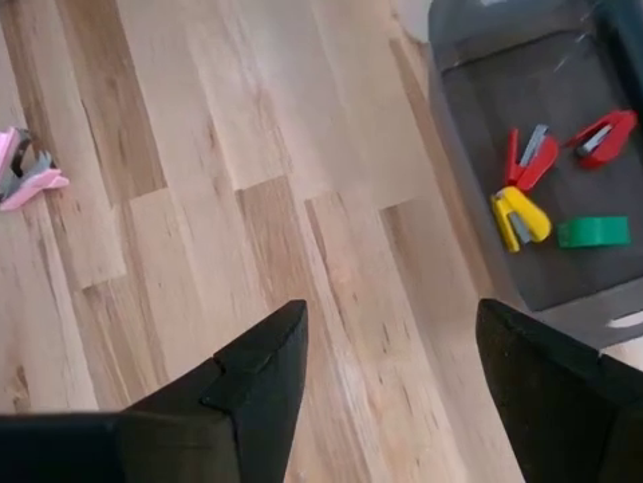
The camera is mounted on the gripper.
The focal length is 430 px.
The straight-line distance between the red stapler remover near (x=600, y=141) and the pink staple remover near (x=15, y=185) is 389 millimeters.
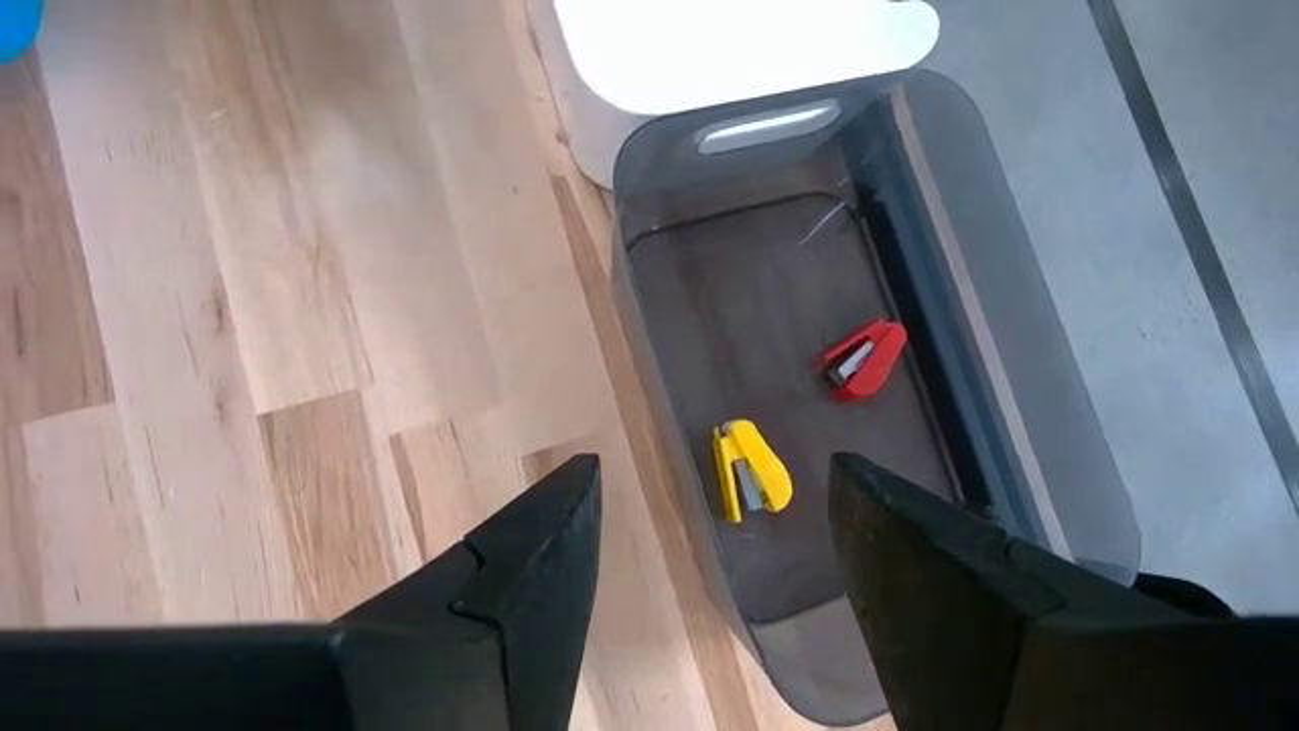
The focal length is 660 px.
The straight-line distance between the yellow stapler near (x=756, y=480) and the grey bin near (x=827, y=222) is 127 millimeters.
